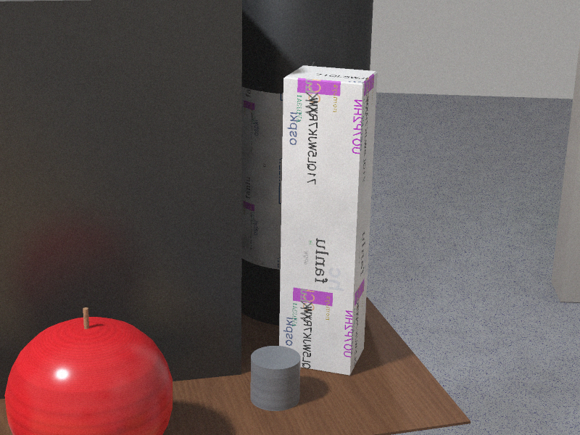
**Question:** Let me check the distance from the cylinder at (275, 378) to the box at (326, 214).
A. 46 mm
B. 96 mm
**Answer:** B

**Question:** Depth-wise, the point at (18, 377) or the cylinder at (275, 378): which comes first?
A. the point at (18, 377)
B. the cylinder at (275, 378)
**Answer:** A

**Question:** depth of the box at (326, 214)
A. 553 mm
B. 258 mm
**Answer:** A

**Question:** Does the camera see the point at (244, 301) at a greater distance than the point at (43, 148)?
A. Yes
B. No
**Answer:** A

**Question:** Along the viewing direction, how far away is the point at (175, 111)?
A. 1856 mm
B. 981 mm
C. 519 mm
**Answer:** C

